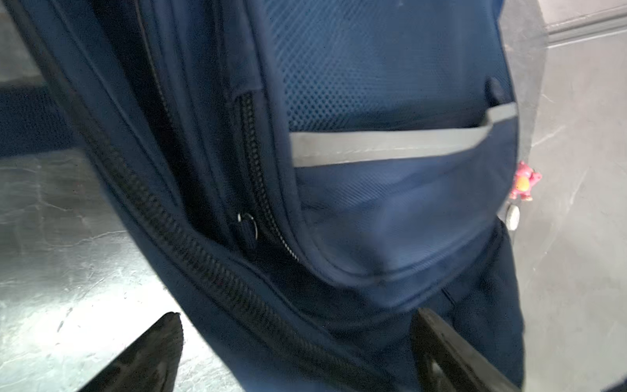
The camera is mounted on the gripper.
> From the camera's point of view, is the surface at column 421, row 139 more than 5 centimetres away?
yes
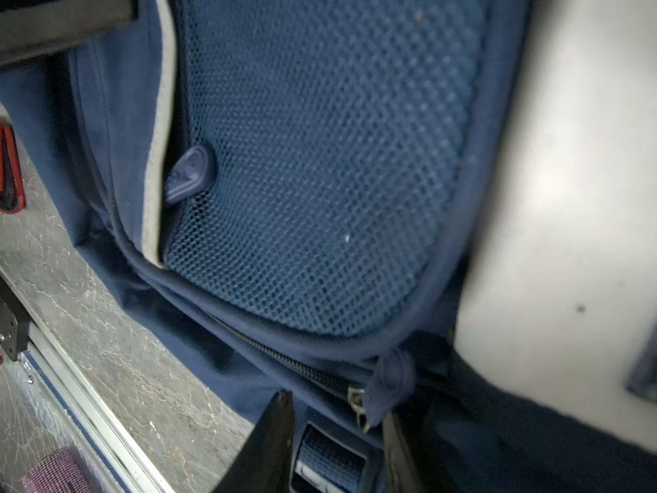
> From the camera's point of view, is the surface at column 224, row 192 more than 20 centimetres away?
no
